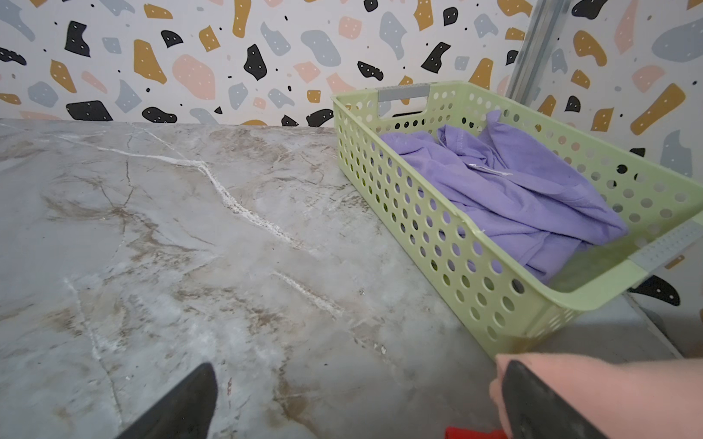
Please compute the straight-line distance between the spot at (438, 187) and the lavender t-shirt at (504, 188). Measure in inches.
2.8 in.
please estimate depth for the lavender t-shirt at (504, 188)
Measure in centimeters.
28.4 cm.
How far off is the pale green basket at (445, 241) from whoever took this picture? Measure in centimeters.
20.2 cm.
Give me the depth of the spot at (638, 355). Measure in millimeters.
201 mm.
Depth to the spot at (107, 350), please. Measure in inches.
7.7 in.
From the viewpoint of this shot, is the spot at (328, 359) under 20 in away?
Yep.
